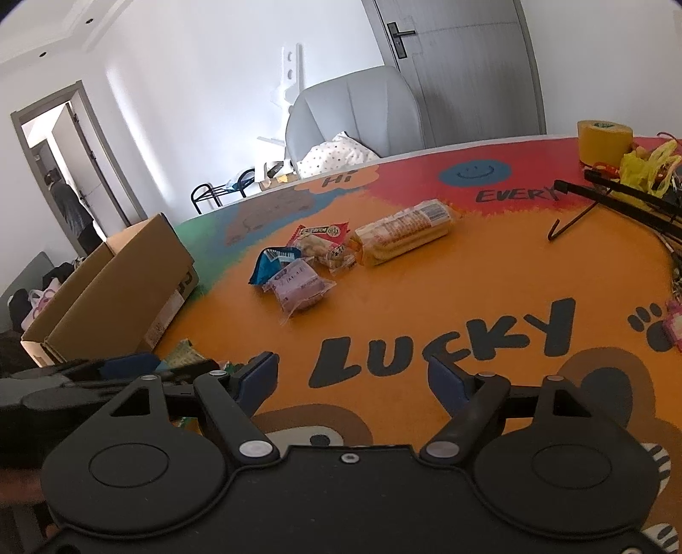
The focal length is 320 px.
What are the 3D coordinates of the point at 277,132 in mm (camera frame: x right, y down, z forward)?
(-493, -1008, 1958)

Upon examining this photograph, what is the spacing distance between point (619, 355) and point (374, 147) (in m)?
1.023

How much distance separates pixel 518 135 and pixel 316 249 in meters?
1.914

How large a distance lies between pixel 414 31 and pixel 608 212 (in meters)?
1.775

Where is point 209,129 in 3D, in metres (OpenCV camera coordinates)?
(-1.067, -1.145, 2.048)

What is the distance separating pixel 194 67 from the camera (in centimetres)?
172.3

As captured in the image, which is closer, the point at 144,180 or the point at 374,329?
the point at 374,329

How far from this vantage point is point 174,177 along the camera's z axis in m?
2.417

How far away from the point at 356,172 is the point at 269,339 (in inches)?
13.80

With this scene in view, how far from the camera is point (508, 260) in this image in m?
0.229

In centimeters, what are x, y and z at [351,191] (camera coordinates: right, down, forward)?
(0.1, -12.6, 44.1)

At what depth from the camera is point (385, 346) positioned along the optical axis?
0.206 meters

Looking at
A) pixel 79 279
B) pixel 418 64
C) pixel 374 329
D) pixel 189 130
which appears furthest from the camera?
pixel 189 130

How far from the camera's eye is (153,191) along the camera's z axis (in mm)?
2542

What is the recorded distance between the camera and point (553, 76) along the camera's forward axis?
3.635 feet

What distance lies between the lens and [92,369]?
17.1cm

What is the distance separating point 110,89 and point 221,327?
3.172 m

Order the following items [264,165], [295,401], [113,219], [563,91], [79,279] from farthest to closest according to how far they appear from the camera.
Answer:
[113,219] → [264,165] → [563,91] → [79,279] → [295,401]

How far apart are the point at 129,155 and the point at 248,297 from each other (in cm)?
300.7

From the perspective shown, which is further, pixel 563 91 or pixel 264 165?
pixel 264 165

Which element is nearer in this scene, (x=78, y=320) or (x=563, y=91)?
(x=78, y=320)

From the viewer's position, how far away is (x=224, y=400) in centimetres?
7.5

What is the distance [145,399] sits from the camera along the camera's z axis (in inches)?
2.95
